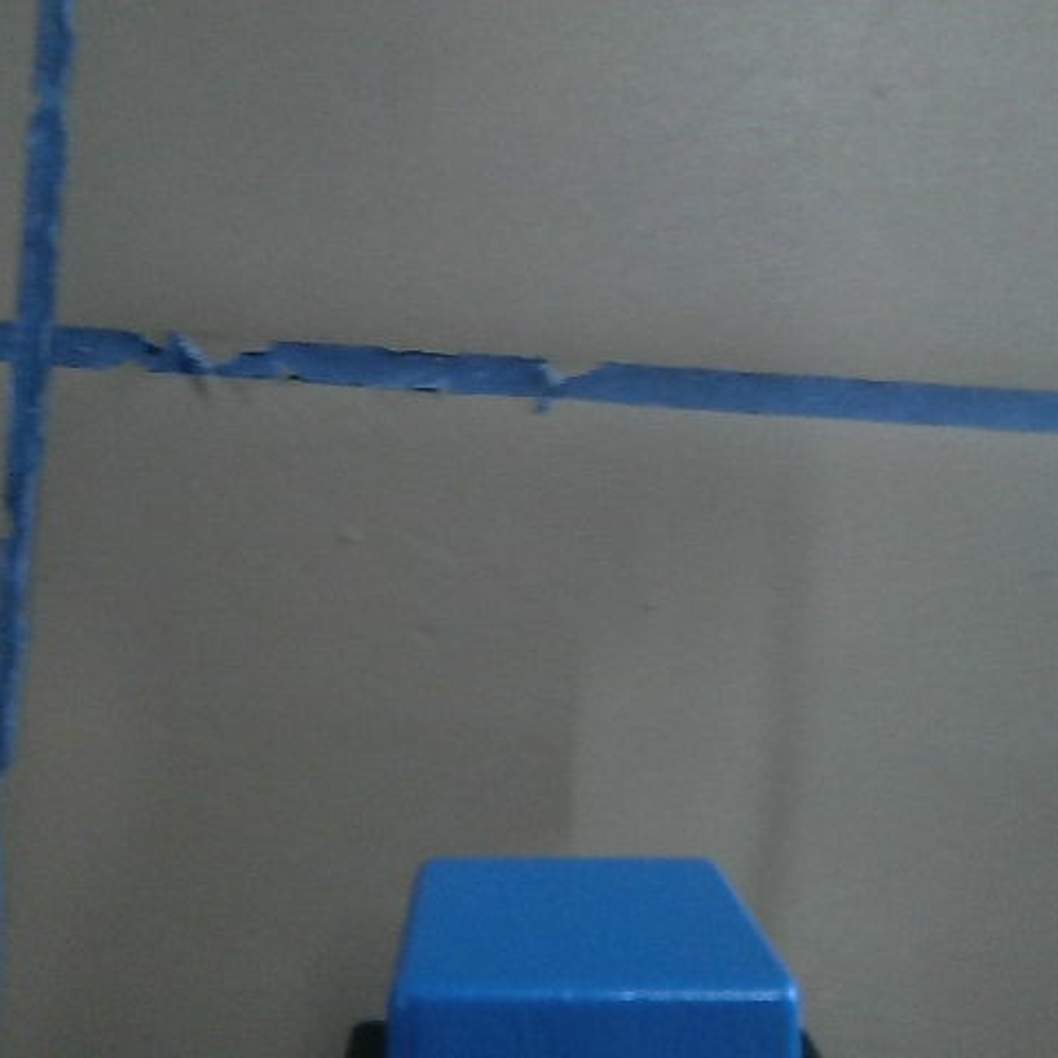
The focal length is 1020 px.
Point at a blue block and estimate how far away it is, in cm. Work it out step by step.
Position in the image: (501, 992)
Opposite edges: (402, 958), (776, 958)
Size in pixels = 776 - 402 = 374 px
True size ~ 5.3 cm
Depth = focal length * true size / size in pixels = 1020 * 5.3 / 374 = 14.5 cm
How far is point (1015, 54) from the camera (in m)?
0.244
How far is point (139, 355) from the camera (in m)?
0.247
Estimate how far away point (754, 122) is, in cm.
24.5
